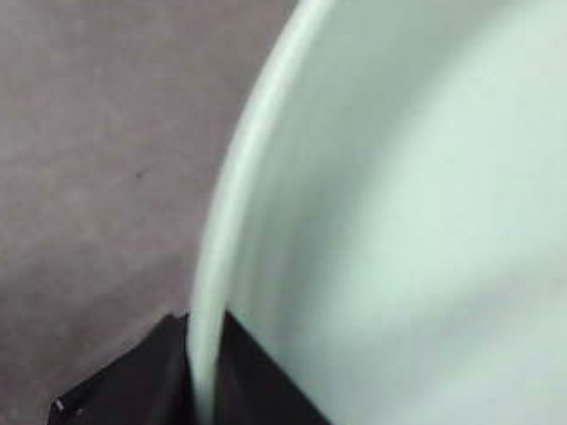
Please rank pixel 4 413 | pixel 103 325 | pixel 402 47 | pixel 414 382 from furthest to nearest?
pixel 103 325 > pixel 4 413 > pixel 414 382 > pixel 402 47

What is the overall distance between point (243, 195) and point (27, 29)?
0.657m

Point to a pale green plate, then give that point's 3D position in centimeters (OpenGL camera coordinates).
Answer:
[504,224], at (4.4, -0.2, -16.9)

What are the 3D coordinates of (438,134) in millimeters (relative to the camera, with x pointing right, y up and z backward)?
(29, 15, -155)

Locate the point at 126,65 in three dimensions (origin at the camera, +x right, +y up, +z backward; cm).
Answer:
(-14.1, 13.3, -71.9)

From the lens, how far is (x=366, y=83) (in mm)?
142

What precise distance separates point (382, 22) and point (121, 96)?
1.920 feet

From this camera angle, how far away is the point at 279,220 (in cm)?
13.8

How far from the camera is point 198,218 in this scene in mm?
650

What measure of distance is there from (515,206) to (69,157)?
0.525 m

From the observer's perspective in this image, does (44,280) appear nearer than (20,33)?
Yes

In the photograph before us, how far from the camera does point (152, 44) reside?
2.441 feet

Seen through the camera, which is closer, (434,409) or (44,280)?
(434,409)

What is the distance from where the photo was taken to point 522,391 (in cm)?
18.2

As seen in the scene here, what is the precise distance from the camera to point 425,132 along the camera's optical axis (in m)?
0.154

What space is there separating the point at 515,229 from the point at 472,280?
1.4 cm

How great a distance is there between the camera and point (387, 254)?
0.155m

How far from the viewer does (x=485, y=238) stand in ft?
0.549
